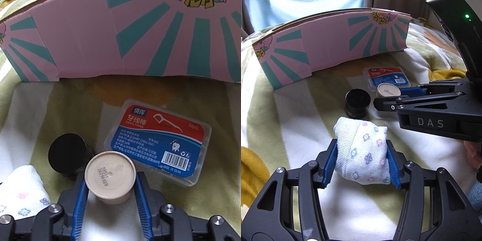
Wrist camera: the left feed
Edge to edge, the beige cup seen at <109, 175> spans 3.2 cm.
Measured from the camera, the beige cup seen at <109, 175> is 10.2 cm away.
